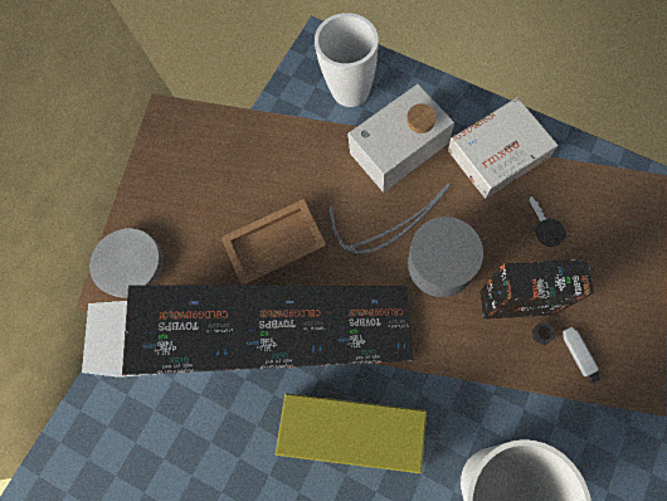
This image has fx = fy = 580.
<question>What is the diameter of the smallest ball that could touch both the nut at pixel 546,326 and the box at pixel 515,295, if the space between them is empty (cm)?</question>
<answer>0.6 centimetres</answer>
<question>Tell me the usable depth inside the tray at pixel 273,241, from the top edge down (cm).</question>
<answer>0.8 centimetres</answer>
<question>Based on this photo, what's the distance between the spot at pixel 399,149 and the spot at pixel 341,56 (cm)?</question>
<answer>11.4 centimetres</answer>
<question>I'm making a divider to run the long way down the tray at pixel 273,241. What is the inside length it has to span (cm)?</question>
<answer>6.5 centimetres</answer>
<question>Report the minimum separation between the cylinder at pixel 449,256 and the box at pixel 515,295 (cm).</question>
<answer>1.1 centimetres</answer>
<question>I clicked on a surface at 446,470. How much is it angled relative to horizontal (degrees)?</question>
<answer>0 degrees</answer>
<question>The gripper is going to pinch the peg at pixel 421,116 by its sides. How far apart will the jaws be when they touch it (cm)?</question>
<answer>2.5 centimetres</answer>
